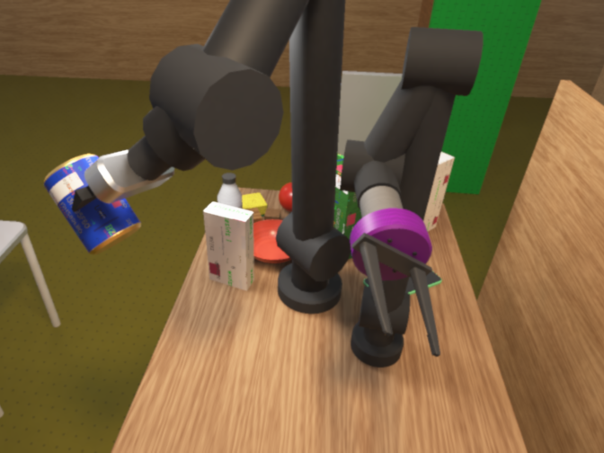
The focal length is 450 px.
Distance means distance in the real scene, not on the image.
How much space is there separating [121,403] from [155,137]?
124.9 centimetres

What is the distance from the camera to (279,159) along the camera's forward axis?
2888 millimetres

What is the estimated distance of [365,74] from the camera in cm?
253.8

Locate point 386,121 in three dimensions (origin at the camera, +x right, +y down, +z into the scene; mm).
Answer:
(102, -128, 560)

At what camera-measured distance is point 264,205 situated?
1150 mm

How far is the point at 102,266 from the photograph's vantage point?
1958mm

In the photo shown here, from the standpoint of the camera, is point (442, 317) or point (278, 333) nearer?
point (278, 333)

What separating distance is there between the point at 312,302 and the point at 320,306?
0.066 ft

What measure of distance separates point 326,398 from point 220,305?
285mm

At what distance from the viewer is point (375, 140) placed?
574 mm

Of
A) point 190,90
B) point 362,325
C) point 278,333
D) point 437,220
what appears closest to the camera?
point 190,90

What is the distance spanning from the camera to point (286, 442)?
0.68m

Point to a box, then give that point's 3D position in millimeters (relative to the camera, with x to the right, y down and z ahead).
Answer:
(230, 244), at (-141, 36, 883)

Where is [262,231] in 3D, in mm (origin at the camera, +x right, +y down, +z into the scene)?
(-96, 12, 1081)

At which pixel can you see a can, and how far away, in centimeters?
(94, 215), 52.7 centimeters

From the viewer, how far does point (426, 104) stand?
0.54 metres

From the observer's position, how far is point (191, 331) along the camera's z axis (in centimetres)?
84.1

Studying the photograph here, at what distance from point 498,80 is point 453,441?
6.605 ft

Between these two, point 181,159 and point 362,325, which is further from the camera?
point 362,325
